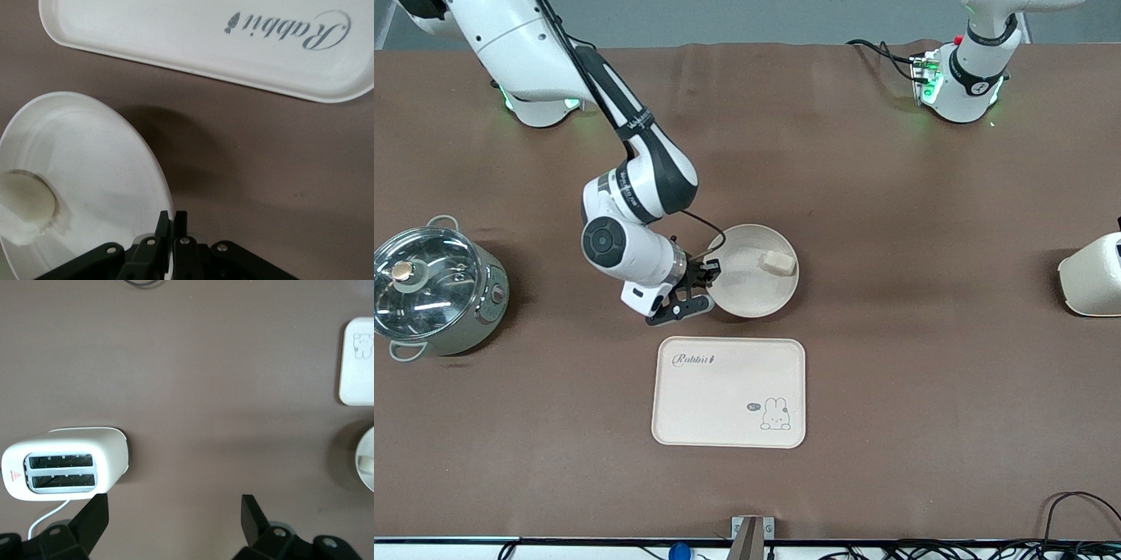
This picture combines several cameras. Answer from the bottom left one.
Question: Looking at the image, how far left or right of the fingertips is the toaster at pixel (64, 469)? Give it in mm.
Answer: Left by 251 mm.

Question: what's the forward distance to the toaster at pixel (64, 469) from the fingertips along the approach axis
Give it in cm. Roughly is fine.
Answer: Roughly 30 cm.

